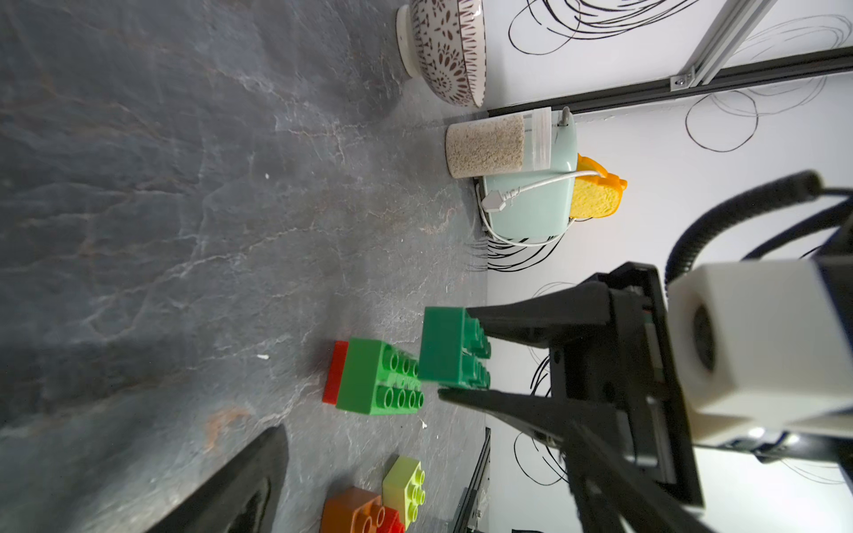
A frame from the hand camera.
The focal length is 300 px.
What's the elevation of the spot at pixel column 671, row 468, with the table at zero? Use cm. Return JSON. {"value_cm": 15.9}
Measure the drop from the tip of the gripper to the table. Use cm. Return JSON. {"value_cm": 7.5}
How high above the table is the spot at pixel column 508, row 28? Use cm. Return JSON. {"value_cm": 6.0}
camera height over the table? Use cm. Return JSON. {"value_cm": 10.9}
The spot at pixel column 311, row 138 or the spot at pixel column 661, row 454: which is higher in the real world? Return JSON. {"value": "spot at pixel column 661, row 454"}
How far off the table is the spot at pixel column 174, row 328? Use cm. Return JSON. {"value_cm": 0.0}
